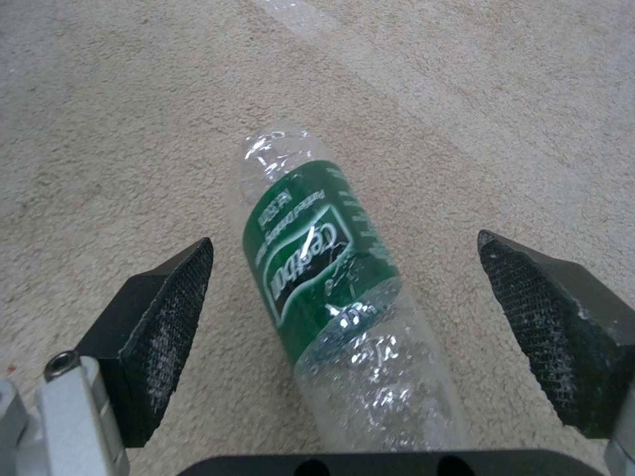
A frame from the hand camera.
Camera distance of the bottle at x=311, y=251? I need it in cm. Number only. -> 12.6
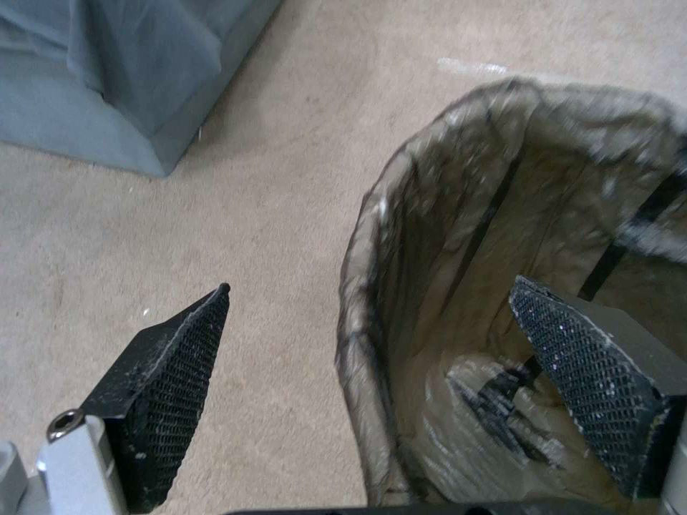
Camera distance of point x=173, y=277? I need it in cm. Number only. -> 49.4
